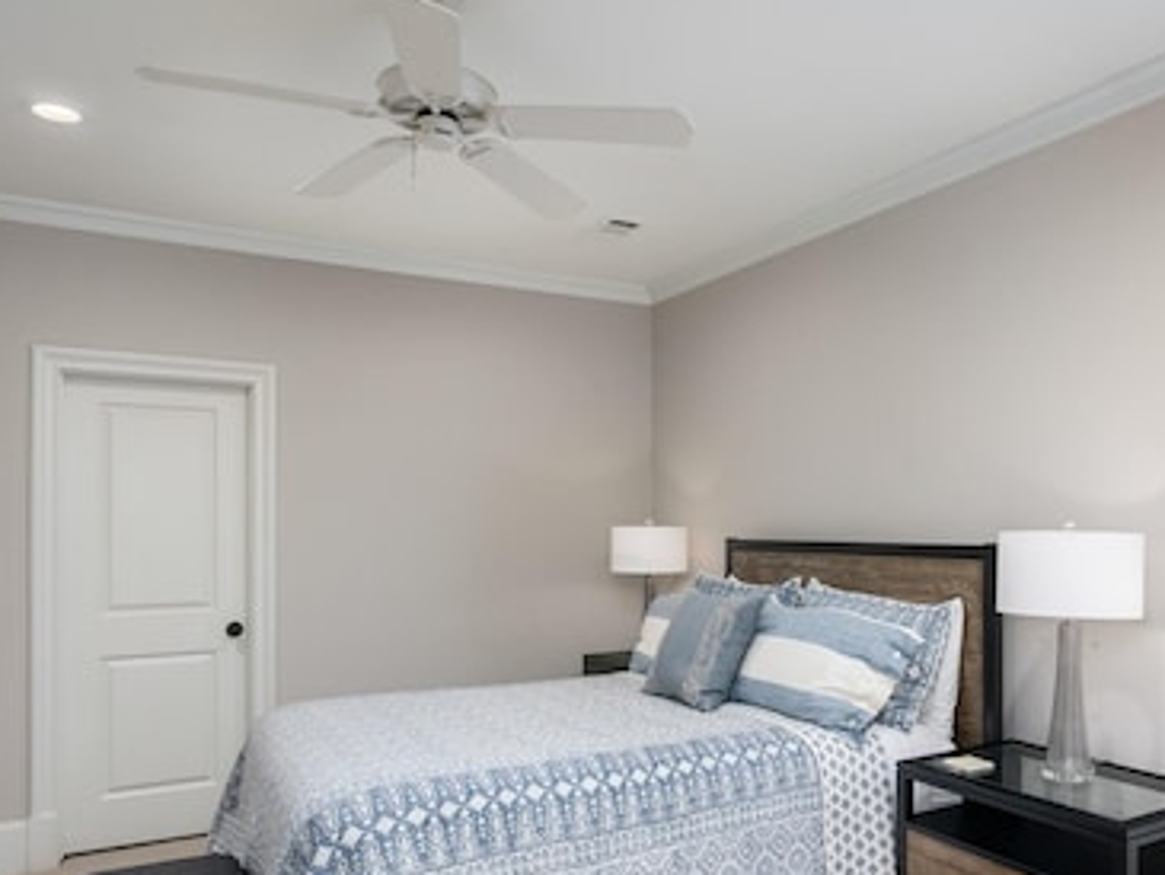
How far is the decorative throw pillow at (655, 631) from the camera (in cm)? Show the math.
Edge pixels: (677, 588), (634, 674)
Actual size ≈ 39.5 cm
Apparent size = sqrt((677 - 634)^2 + (674 - 588)^2) = 96 px
Focal length ≈ 990 px
Depth = focal length * actual size / apparent size = 990 * 39.5 / 96 = 407.3 cm
